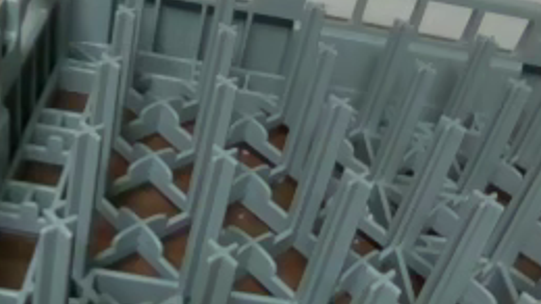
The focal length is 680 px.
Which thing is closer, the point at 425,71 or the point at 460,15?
the point at 425,71

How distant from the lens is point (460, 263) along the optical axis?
29.8 centimetres

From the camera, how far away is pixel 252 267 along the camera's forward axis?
0.326m

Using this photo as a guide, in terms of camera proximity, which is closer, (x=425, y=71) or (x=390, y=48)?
(x=425, y=71)

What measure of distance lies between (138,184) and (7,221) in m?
0.072

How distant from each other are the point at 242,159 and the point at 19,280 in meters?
0.153

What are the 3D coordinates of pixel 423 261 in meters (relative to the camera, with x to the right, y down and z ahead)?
(0.076, 0.054, 0.358)

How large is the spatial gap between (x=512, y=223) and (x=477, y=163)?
6.3cm

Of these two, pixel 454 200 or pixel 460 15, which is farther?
pixel 460 15

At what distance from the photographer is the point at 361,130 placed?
1.462ft

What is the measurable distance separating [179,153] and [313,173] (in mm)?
87

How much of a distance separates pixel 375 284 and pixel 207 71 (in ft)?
0.733

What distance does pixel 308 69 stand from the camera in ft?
1.402

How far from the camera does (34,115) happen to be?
1.218ft

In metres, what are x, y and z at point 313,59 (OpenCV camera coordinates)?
(0.026, -0.058, 0.425)

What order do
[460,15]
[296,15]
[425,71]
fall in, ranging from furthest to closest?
[460,15]
[296,15]
[425,71]

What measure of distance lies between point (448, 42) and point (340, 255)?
0.228 m

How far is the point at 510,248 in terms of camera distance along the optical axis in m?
0.370

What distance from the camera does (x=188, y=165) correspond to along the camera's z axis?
37.8 cm

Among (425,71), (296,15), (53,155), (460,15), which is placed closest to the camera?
(53,155)

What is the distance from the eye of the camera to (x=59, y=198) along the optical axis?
0.310 m

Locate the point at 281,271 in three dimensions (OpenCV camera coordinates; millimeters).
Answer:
(4, 57, 337)

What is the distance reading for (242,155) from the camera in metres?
0.411
